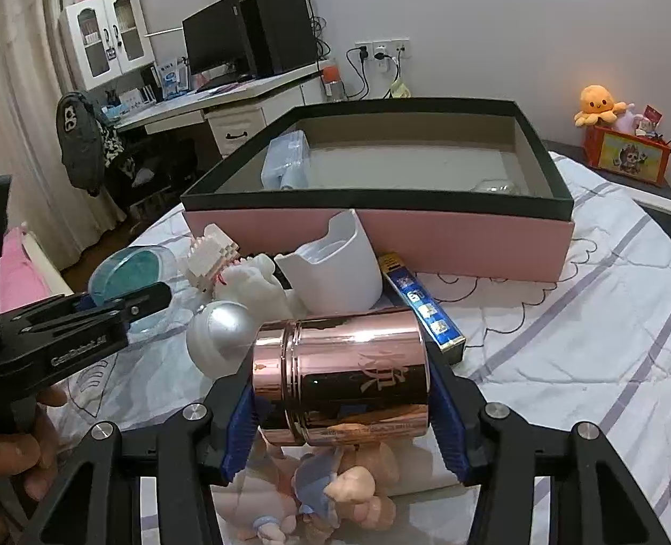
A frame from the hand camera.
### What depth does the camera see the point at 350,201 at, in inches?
7.7in from the camera.

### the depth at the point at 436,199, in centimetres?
The depth is 17.6cm.

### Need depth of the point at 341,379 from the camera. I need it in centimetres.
Around 9.1cm.

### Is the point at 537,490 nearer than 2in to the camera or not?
no

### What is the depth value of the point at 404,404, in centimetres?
It's about 9.0cm away.

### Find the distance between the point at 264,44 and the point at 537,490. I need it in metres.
Just about 1.414m.

